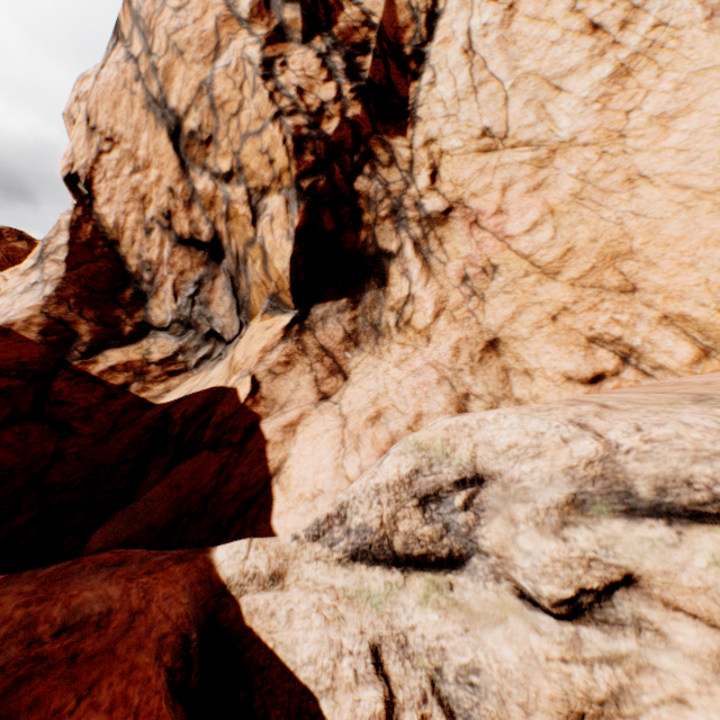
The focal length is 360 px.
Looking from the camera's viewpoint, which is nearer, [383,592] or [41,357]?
[383,592]

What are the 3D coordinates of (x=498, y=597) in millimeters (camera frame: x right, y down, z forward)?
(1543, 2642, 3998)

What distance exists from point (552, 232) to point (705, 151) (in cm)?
371

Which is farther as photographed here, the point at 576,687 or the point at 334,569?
the point at 334,569

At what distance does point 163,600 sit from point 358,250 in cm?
969

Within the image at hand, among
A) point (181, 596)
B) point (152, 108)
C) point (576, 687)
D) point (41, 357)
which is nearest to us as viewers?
point (576, 687)

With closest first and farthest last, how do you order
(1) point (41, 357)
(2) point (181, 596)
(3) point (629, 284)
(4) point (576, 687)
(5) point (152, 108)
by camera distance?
(4) point (576, 687)
(2) point (181, 596)
(3) point (629, 284)
(1) point (41, 357)
(5) point (152, 108)

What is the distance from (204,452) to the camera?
24.7ft

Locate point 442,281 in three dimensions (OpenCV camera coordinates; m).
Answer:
(2.23, -2.11, 9.70)

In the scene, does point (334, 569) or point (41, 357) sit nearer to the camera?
point (334, 569)

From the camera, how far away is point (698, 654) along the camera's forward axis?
2.81 m

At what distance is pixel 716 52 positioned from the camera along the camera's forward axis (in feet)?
31.2

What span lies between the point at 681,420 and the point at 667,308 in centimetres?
556

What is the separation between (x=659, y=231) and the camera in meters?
8.25

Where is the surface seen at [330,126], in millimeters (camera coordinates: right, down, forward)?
(-893, -6991, 10781)

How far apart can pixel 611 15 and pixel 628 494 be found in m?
15.0

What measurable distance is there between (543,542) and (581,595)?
1.62ft

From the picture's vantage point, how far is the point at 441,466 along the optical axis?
4.58 m

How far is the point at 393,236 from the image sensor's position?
35.4 ft

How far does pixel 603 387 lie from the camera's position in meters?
7.20

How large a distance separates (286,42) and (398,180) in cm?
619

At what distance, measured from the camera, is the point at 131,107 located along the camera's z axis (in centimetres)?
1409

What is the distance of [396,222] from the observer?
34.7 feet
